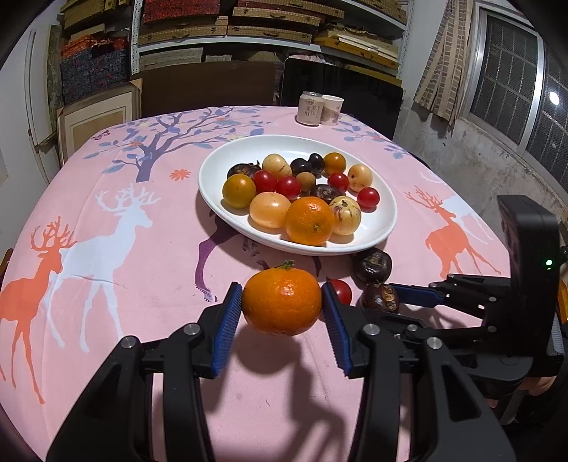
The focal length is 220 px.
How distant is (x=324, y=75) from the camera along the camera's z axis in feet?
3.602

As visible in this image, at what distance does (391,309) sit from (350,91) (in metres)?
1.533

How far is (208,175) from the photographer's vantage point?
0.820ft

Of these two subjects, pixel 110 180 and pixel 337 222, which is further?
pixel 110 180

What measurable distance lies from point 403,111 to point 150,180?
1.927 meters

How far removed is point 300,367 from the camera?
0.142 metres

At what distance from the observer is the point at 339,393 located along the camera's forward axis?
12.8cm

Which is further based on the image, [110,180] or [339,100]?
[339,100]

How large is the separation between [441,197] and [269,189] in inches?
14.64

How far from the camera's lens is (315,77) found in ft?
3.600

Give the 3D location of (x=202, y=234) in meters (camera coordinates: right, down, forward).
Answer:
(-0.083, 0.000, 0.221)

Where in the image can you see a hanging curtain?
[443,60]

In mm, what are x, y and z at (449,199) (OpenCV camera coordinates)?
(362, -73, 361)

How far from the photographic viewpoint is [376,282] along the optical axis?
0.189 m

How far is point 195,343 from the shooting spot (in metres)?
0.071

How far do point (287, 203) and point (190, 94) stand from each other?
4.105 ft

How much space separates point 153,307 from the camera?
0.511 ft

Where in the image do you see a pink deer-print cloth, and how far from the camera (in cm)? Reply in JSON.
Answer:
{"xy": [106, 220], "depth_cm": 20.9}

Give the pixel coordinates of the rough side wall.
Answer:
(472, 166)

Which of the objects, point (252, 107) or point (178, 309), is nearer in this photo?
point (178, 309)

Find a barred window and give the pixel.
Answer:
(511, 85)
